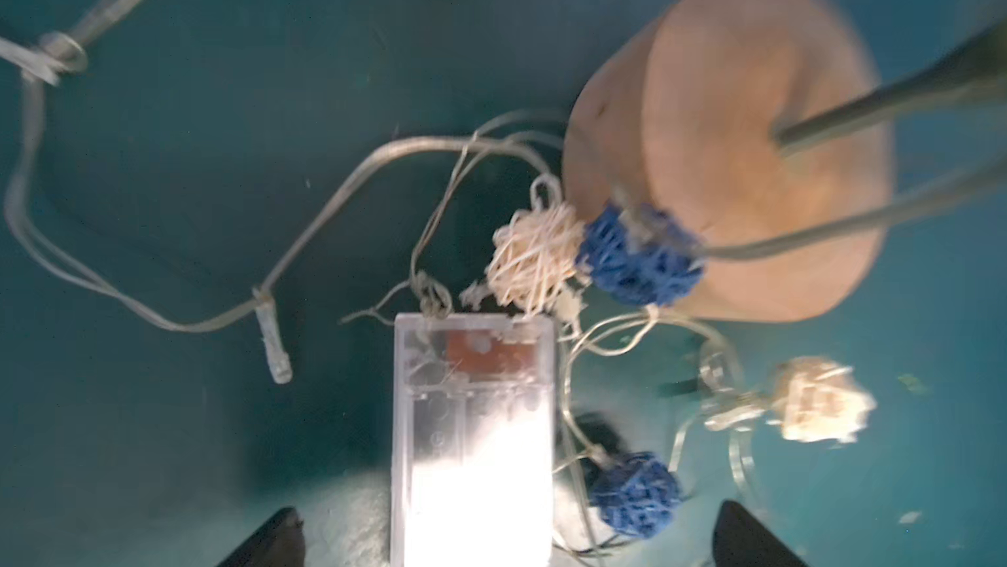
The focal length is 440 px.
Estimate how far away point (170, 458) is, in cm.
12.2
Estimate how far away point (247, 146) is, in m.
0.131
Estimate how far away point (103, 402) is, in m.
0.118
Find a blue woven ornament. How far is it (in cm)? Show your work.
Location: (635, 493)
Endpoints: (605, 522), (668, 472)
Span in pixels = sqrt((668 - 605)**2 + (522 - 472)**2) = 80 px
Real span ~ 2.8 cm
Distance from the camera = focal length * real span / span in pixels = 440 * 2.8 / 80 = 15.4 cm
